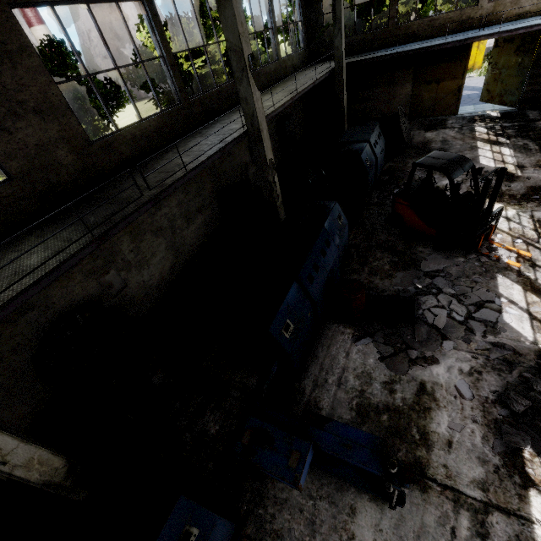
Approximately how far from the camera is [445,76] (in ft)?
51.8

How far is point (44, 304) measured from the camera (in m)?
6.48

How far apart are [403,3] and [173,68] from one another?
115 ft

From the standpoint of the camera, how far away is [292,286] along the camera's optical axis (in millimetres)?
6211

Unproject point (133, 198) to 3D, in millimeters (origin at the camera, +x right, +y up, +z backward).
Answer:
(-3049, 1604, -6004)

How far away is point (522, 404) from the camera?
4.89 m

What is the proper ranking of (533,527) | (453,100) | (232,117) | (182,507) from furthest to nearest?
(453,100)
(232,117)
(533,527)
(182,507)

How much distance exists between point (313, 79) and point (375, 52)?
18.6 feet

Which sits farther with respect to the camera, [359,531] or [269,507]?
[269,507]

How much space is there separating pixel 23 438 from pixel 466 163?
11321 millimetres

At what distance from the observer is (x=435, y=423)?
16.9 feet

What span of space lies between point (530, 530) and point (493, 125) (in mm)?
17604

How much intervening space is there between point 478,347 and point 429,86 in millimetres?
17214

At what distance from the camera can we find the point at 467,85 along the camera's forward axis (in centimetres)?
2212

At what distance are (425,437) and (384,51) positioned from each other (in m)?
18.7

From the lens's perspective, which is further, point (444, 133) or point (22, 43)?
point (444, 133)

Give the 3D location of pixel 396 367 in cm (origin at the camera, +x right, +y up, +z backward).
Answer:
(282, -217, -607)

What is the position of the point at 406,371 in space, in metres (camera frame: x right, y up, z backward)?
(2.99, -2.22, -5.96)

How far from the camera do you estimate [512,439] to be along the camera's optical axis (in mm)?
4668

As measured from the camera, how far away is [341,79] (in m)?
14.9

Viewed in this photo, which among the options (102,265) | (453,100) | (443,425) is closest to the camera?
(443,425)

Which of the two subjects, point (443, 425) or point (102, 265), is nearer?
point (443, 425)

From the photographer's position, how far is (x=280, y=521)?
15.0ft
